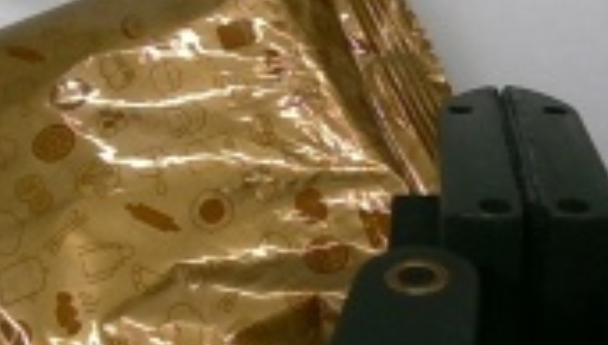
**distance camera the spot at (588, 90)**
5.3 inches

**distance camera the packet at (37, 232)**
4.1 inches

**distance camera the spot at (8, 275)**
4.2 inches

**distance camera the spot at (129, 30)**
4.8 inches

**distance camera the spot at (168, 325)**
3.9 inches

**distance camera the spot at (101, 140)**
4.5 inches

**Which of the two, the spot at (531, 236) or the spot at (26, 101), is further from the camera?**
the spot at (26, 101)

**how far between the spot at (168, 325) and the packet at (37, 232)**
0.9 inches

